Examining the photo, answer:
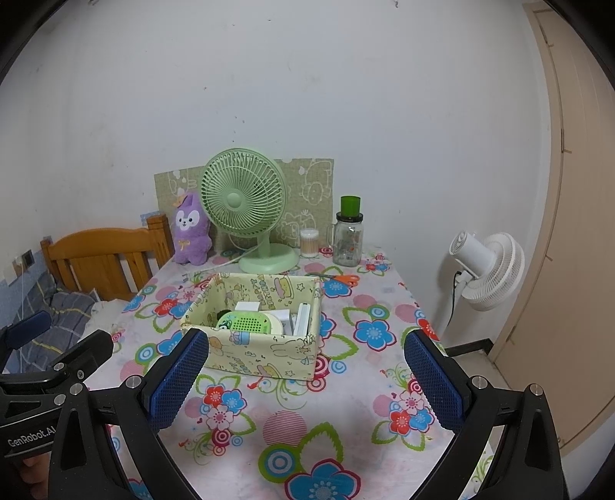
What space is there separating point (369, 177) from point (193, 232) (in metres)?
0.557

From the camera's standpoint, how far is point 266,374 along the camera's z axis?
32.1cm

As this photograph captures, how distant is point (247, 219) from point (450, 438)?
0.554 meters

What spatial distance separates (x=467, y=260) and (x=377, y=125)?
0.503m

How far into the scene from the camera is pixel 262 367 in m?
0.313

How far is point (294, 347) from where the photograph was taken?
287 millimetres

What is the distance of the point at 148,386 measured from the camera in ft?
0.202

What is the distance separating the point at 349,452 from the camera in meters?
0.219

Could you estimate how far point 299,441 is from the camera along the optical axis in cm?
23.7

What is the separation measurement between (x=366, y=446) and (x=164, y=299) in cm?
53.0

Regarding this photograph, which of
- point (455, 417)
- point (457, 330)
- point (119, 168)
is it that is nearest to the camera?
point (455, 417)

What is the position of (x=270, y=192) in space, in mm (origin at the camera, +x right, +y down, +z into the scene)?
(-75, -151, 481)

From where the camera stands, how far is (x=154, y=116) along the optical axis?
21.31 inches

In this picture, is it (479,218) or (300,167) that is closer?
(300,167)

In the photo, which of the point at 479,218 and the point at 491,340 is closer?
the point at 479,218

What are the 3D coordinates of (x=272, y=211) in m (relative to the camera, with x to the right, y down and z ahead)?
(-0.073, -0.114, 0.507)

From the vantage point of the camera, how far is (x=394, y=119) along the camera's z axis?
592mm
